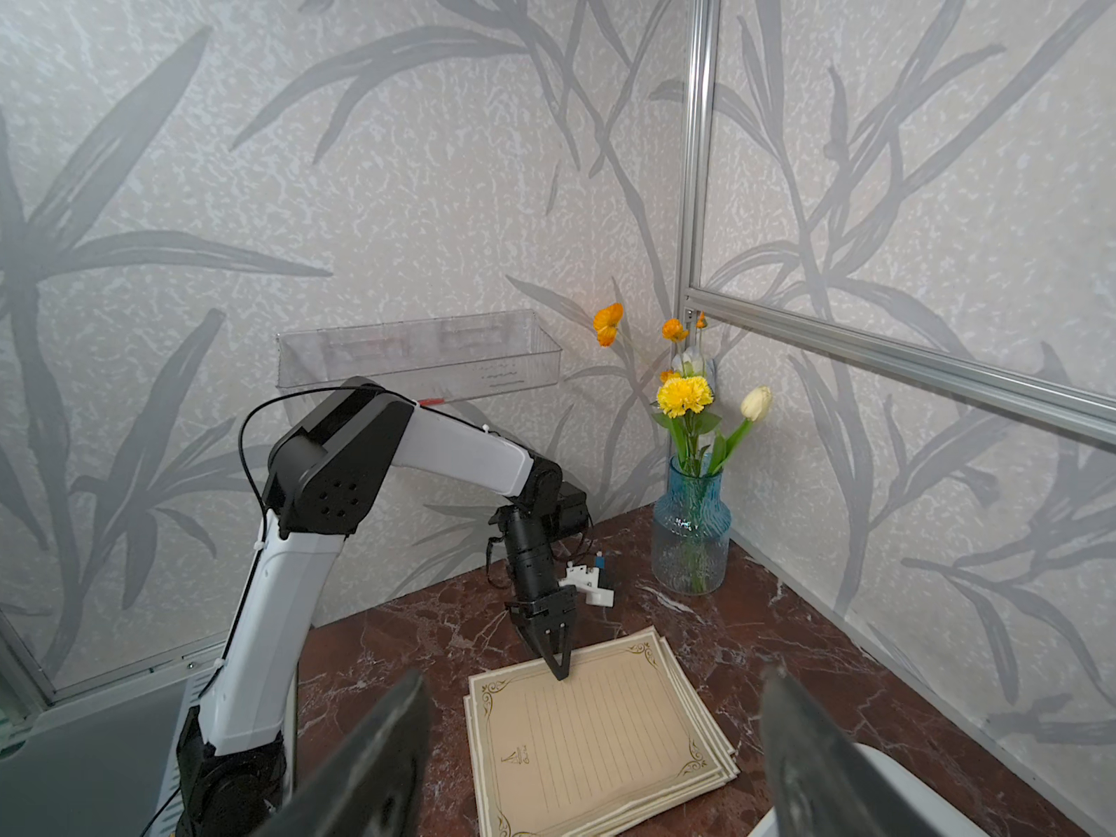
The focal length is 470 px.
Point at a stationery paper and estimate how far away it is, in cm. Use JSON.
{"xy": [600, 747], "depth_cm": 55.0}
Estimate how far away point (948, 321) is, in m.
0.524
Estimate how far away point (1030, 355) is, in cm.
46.8
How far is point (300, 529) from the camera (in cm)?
38.2
